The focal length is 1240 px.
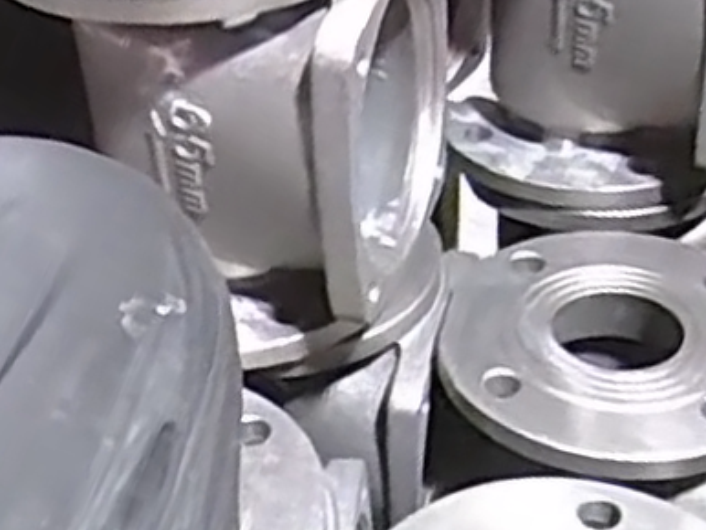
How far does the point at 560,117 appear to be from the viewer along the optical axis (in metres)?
0.716

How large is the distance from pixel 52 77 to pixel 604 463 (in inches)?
11.99

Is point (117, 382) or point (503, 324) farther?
point (503, 324)

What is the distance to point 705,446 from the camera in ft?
1.790

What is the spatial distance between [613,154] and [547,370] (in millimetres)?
174

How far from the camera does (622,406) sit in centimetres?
57.1

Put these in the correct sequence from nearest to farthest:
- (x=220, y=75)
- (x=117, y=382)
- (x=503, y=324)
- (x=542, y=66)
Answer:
(x=117, y=382) → (x=220, y=75) → (x=503, y=324) → (x=542, y=66)

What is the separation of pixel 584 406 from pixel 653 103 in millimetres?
194

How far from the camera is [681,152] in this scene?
691mm

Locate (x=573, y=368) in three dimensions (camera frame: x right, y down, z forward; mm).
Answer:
(106, 50, 594)

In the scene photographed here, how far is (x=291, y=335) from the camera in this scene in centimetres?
60.1

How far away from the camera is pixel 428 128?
2.018ft

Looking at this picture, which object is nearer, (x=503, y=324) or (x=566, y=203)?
(x=503, y=324)

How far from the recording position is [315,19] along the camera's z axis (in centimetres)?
52.5

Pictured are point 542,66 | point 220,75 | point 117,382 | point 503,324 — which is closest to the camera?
point 117,382

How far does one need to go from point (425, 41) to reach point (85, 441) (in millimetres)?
332

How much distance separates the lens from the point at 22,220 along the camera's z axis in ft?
1.121

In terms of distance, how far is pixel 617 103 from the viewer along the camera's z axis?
0.689 meters

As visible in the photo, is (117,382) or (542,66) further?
(542,66)

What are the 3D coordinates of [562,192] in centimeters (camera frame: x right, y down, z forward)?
(12.0, -4.1, 70.6)

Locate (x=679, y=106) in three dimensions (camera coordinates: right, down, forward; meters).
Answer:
(0.177, -0.086, 0.670)

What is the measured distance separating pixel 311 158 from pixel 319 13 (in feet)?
0.200

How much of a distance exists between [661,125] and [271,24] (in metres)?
0.261
